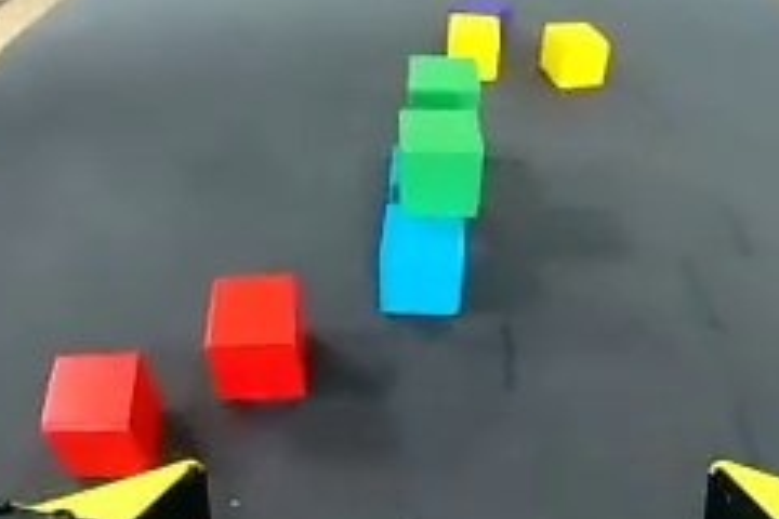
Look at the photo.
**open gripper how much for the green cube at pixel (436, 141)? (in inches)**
1.2 in

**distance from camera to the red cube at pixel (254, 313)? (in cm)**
21.3 cm

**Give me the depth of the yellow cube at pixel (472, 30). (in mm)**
401 mm

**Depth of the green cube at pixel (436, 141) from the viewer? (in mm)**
245 mm

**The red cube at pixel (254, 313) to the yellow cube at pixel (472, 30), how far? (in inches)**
9.8 in

